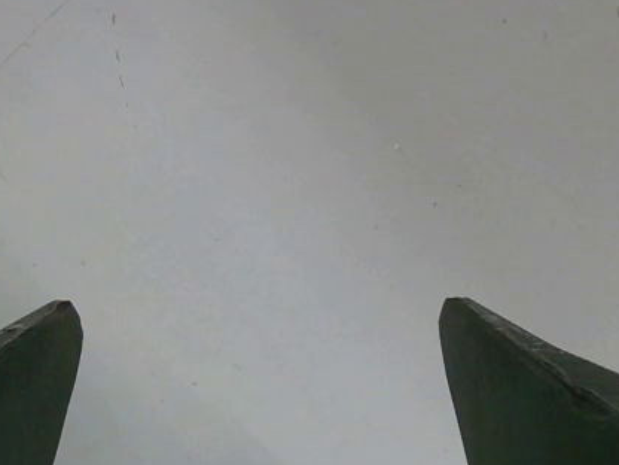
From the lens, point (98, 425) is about 10.9 in away.
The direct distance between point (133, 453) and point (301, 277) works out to 4.3 in.
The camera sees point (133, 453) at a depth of 11.0 in.
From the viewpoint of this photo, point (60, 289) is 10.7 in away.
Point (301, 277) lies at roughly 11.2 in from the camera.
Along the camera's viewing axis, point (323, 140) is 11.2 in out.
